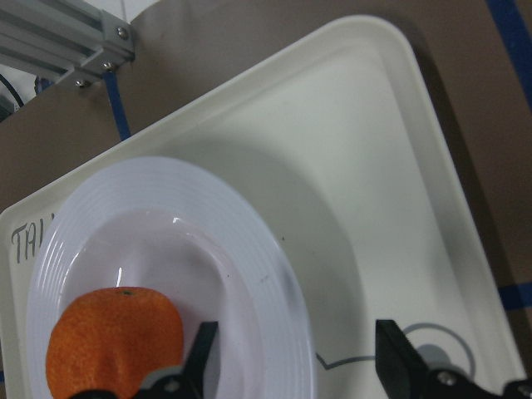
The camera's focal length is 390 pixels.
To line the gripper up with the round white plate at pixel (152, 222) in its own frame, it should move 8.3 centimetres to the left and 3.4 centimetres up.
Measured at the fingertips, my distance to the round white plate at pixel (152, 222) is 12.3 centimetres.
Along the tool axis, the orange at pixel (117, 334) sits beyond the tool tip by 3.5 centimetres.
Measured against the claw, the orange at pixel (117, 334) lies left.
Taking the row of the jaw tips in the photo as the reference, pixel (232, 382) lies below it.
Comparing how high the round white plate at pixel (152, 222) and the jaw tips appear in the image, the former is higher.
